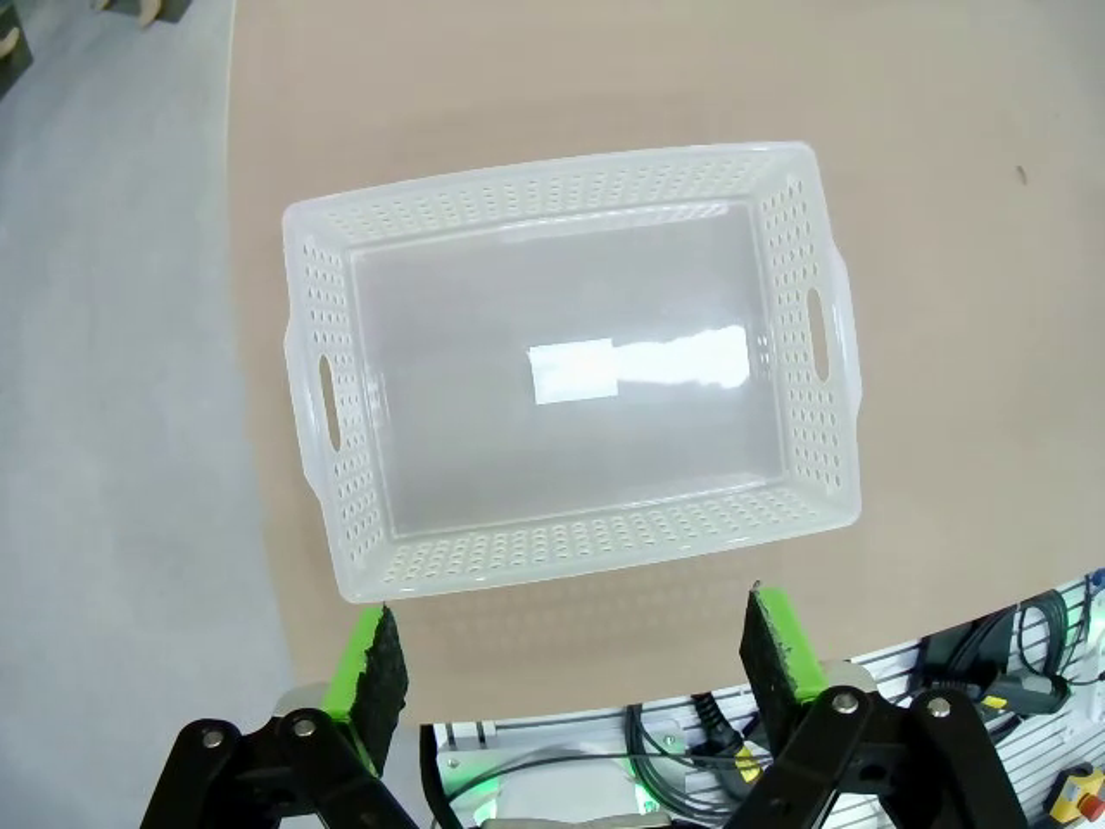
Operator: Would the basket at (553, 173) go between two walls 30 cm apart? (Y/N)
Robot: Y.
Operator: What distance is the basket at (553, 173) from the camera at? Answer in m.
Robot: Measured from the camera, the basket at (553, 173) is 0.307 m away.
